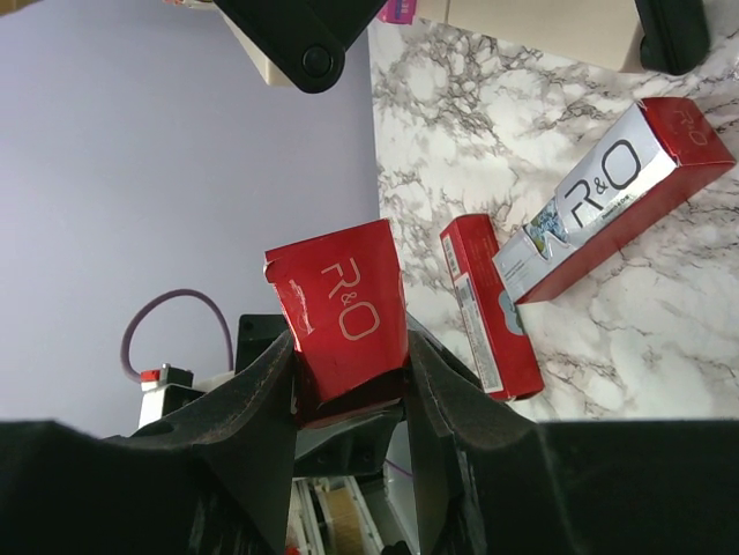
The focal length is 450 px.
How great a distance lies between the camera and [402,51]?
0.608 meters

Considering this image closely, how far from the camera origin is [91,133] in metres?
0.664

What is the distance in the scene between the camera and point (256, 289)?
821mm

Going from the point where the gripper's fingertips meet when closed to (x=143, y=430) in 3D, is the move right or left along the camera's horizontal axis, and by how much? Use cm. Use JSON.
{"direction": "left", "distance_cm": 3.0}

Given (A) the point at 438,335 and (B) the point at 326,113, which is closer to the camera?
(A) the point at 438,335

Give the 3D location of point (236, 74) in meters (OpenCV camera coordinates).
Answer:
(-0.213, -0.320, 0.703)

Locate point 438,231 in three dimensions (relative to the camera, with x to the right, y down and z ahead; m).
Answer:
(0.087, -0.064, 0.601)

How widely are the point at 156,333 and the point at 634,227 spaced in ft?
2.426

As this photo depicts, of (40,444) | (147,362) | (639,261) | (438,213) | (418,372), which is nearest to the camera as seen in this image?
(40,444)

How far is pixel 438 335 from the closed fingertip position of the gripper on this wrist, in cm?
52.5

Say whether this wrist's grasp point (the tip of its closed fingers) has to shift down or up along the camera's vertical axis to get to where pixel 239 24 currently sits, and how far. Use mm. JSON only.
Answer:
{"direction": "up", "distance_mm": 115}

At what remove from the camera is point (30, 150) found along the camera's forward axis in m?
0.644

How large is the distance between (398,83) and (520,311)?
1.236 ft

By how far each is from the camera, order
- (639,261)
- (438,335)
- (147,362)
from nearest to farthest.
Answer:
(639,261), (438,335), (147,362)

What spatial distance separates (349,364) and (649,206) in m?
0.228

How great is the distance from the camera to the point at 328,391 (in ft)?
0.406

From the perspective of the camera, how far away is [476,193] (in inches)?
19.38

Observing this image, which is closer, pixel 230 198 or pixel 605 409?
pixel 605 409

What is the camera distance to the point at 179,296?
2.530ft

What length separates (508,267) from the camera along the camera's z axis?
15.17 inches

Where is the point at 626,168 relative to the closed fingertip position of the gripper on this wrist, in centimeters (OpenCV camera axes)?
(15.0, -8.3, 10.6)

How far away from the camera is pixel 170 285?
0.767 m

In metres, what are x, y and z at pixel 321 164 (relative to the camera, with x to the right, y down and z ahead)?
(-0.089, -0.200, 0.789)

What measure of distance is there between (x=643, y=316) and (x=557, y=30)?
0.672 feet

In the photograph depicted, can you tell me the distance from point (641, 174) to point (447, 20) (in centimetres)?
27.9

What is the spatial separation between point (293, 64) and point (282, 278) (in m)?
0.100

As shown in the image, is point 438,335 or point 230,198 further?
point 230,198
